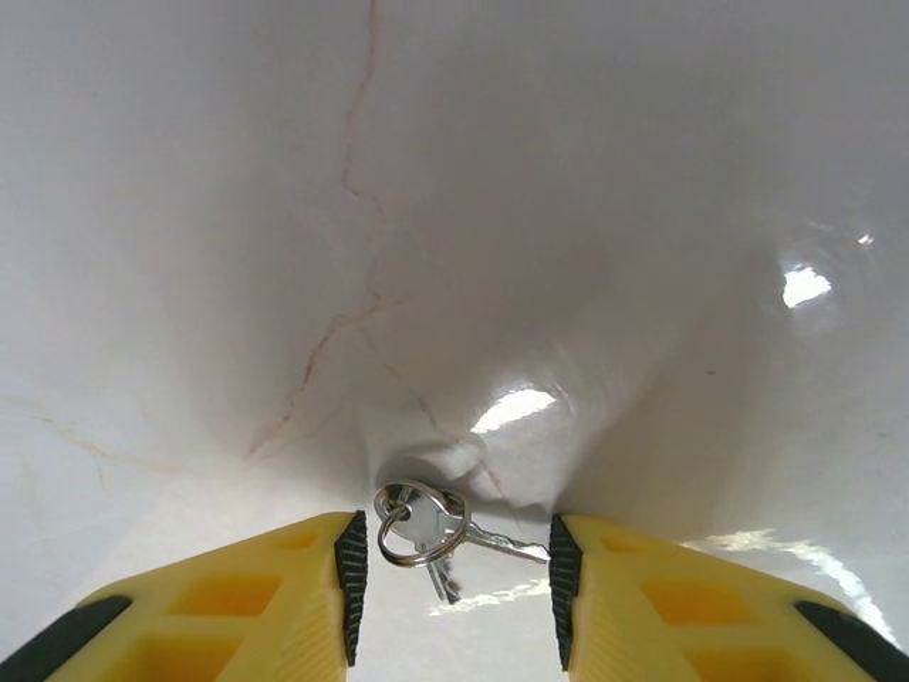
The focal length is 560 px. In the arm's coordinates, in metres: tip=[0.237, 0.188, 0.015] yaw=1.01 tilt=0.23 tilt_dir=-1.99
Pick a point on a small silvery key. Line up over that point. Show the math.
Small silvery key: at (431, 517)
Where the gripper would land: (463, 529)
Offset right in the picture ≈ -0.006 m
Offset up in the picture ≈ 0.001 m
Picture right, in the arm's axes = (cos(yaw), sin(yaw)) = (cos(1.01), sin(1.01)) = (0.532, 0.847)
Picture up, in the arm's axes = (-sin(yaw), cos(yaw)) = (-0.847, 0.532)
Move = offset right * picture right + offset up * picture up = -0.006 * (0.532, 0.847) + 0.001 * (-0.847, 0.532) = (-0.004, -0.005) m
New position = tip + move = (0.237, 0.188) + (-0.004, -0.005) = (0.233, 0.183) m
Distance to move = sqrt((-0.004)^2 + (-0.005)^2) = 0.006 m
Lined up before moving (within 0.02 m)? 0.006 < 0.02, so yes
